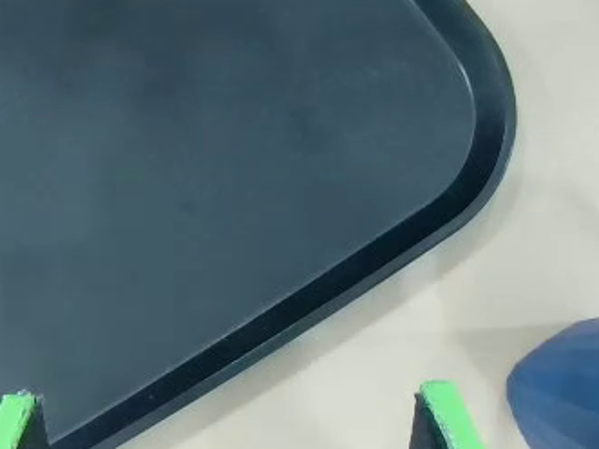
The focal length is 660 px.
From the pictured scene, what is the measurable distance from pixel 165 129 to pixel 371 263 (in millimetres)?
97

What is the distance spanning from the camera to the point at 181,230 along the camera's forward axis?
0.25 m

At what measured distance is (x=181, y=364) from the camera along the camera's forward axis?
245 millimetres

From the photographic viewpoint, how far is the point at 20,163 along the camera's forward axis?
255mm

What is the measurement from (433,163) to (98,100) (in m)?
0.14

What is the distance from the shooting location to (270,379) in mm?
248

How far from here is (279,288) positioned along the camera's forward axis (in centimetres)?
24.8

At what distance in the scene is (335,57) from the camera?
0.26 metres

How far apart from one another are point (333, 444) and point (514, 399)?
2.85 inches

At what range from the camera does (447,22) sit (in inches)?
10.14

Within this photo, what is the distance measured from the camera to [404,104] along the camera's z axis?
0.844 feet

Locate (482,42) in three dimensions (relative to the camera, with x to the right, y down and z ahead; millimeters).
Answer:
(74, -72, 251)

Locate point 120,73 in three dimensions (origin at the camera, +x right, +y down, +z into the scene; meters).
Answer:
(-0.073, -0.063, 0.260)

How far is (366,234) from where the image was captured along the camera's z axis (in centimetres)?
25.1

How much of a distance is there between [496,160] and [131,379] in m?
0.16

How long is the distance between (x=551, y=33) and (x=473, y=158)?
0.07m

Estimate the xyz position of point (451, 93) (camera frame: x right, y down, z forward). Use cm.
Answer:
(6.2, -5.3, 25.8)

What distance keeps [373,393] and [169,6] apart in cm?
17.9
